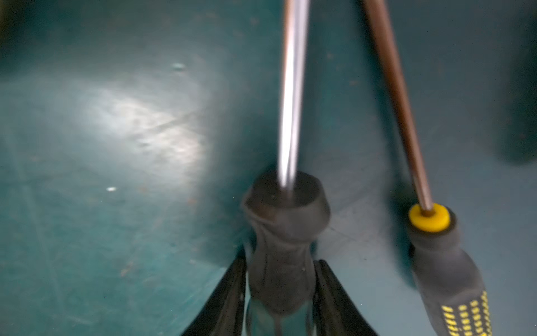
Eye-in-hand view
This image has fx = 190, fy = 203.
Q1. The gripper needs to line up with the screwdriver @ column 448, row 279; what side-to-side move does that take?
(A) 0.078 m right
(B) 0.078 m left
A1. A

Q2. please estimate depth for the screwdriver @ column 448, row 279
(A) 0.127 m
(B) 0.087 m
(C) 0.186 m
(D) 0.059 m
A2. B

